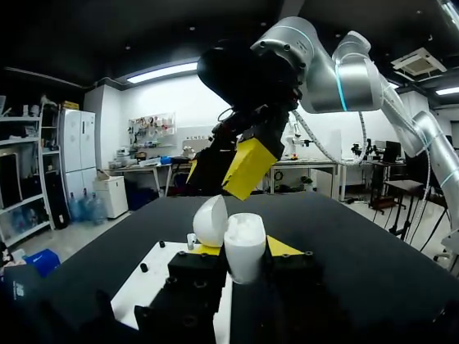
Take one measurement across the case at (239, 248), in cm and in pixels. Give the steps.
True size ≈ 2.4 cm
Edges: (224, 248), (265, 248)
Size in the image = 265 − 224 = 41 px
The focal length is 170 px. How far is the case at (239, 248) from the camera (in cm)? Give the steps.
Distance from the camera = focal length × true size ÷ size in the image = 170 × 2.4 ÷ 41 = 10.0 cm
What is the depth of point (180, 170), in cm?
258.5
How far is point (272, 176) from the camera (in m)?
2.320
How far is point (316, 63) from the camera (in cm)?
24.0
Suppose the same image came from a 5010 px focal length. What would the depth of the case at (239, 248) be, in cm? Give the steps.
Distance from the camera = focal length × true size ÷ size in the image = 5010 × 2.4 ÷ 41 = 293.3 cm
